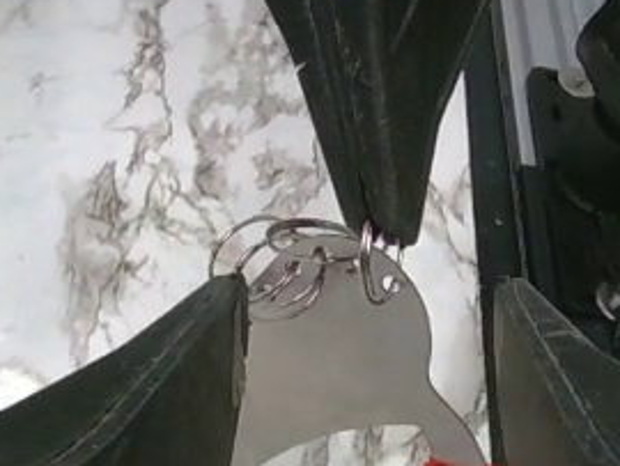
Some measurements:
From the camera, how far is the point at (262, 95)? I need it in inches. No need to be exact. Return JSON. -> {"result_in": 21}
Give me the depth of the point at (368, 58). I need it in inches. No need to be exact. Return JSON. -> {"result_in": 7}
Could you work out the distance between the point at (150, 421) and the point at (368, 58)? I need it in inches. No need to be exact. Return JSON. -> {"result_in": 4}
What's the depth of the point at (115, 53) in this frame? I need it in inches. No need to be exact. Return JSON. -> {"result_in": 21}
